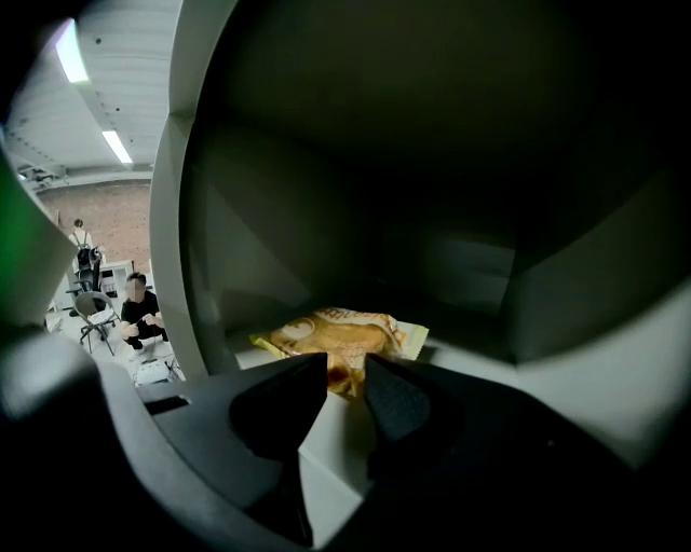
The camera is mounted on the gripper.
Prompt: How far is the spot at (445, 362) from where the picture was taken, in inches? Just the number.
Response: 6.3

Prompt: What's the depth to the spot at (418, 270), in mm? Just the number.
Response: 352

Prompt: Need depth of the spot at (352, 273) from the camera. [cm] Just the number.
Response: 33.0

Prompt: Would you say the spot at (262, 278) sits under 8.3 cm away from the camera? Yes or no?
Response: No

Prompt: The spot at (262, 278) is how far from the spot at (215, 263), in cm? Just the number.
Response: 5.9

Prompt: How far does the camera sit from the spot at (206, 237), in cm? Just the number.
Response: 12.9

